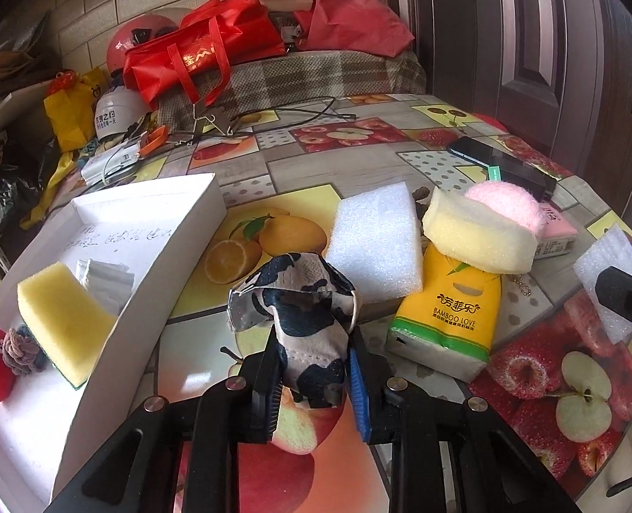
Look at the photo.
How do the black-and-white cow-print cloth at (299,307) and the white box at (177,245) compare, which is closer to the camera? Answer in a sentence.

From the camera's viewpoint, the closer of the black-and-white cow-print cloth at (299,307) and the white box at (177,245) is the black-and-white cow-print cloth.

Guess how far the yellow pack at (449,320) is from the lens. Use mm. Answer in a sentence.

Measured from the camera, the yellow pack at (449,320) is 115 mm away.

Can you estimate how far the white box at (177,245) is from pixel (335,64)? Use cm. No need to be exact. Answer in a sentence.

The distance separating pixel (335,64) and the white box at (177,245) is roughly 64 cm.

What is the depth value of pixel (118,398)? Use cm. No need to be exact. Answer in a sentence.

The z-distance from the camera to pixel (118,398) is 10 cm.

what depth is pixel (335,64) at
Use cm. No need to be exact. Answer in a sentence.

Pixel (335,64) lies at roughly 56 cm from the camera.

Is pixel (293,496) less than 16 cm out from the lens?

yes

